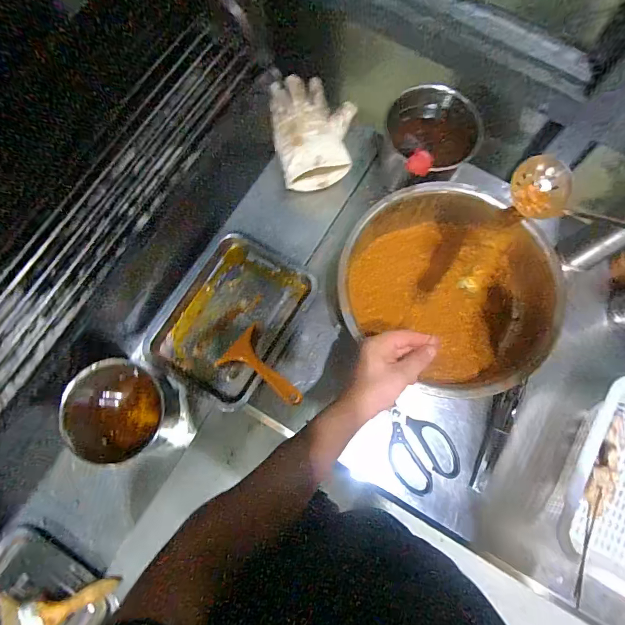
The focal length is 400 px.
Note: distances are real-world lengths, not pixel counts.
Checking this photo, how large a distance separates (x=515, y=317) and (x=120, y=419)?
628 millimetres

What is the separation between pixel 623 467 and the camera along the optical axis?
0.581 m

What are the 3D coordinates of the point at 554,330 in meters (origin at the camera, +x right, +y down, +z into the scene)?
(0.353, 0.029, 0.583)

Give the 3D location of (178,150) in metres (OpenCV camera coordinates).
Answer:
(-0.208, -0.248, 0.638)

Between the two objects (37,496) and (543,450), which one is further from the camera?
(543,450)

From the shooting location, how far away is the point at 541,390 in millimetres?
665

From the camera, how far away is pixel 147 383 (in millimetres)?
625

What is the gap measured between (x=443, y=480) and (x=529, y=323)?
10.73 inches

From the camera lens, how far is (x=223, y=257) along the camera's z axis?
682 mm

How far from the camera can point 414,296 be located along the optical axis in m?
0.656

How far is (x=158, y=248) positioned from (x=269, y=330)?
216 millimetres

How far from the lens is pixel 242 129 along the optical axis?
688 mm

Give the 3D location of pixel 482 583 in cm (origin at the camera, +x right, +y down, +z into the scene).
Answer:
(28.1, 45.0, 62.5)

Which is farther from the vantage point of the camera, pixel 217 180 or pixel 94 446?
pixel 217 180

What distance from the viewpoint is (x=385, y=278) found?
2.105 ft

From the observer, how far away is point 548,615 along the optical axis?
58.1cm

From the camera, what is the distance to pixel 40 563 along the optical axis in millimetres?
550

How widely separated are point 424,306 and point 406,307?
3.2cm

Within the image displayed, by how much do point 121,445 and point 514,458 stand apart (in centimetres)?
63.2

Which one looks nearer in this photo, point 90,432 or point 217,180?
point 90,432

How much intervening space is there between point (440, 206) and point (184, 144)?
422 mm
